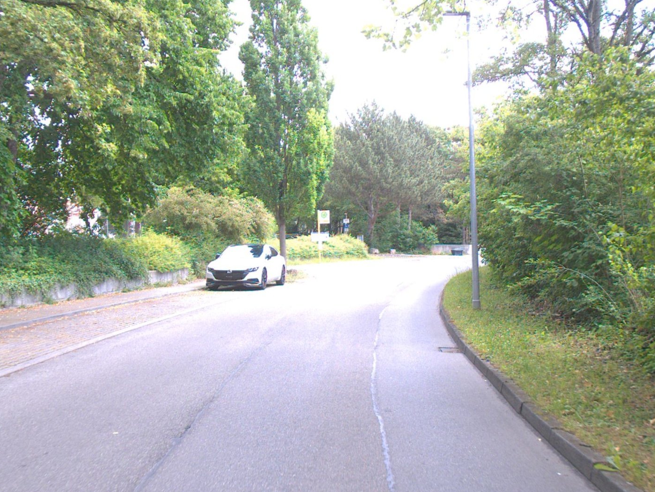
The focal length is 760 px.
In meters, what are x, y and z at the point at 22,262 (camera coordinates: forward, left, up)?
(17.39, 7.09, -0.36)

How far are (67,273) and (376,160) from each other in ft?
175

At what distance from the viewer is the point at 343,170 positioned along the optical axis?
232ft

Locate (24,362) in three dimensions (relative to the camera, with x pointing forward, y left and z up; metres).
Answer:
(9.16, 3.71, -1.35)

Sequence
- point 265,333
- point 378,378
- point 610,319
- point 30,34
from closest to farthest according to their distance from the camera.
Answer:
point 378,378 < point 30,34 < point 610,319 < point 265,333

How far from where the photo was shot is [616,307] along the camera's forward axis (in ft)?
31.4

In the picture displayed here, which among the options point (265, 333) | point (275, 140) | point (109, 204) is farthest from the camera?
point (275, 140)

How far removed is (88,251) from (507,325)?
1298 cm

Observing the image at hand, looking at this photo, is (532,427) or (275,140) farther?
(275,140)

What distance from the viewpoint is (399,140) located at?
239ft

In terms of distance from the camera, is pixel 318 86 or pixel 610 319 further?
pixel 318 86

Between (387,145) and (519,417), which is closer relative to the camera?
(519,417)

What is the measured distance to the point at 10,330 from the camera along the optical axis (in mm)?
12696

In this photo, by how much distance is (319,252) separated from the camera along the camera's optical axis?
50.5 metres

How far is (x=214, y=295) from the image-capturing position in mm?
21038

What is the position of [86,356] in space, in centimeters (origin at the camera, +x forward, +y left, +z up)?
(1006, 323, -141)

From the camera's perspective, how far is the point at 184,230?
30409mm

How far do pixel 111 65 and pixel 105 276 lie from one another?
32.1 feet

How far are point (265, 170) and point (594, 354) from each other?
21588 millimetres

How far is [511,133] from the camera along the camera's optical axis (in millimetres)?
16119

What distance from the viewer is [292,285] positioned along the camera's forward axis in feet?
89.7

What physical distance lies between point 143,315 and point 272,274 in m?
9.97

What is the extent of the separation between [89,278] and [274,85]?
41.2 feet
